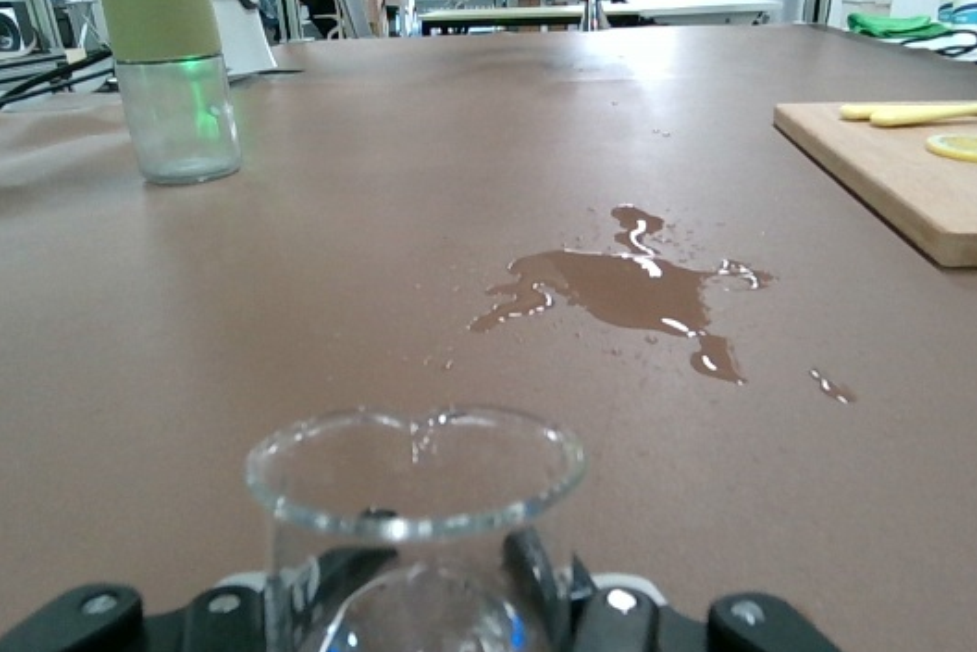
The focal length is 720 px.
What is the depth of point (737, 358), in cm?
24.9
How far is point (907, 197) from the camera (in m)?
0.36
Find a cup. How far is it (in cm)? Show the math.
Pixel: (417, 599)
Edge pixels: (270, 566), (570, 561)
Size in pixels = sqrt((570 - 270)^2 + (566 - 561)^2) = 300 px
Real size ≈ 5.4 cm
Distance from the camera = focal length * real size / size in pixels = 720 * 5.4 / 300 = 13.0 cm
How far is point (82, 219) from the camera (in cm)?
43.1
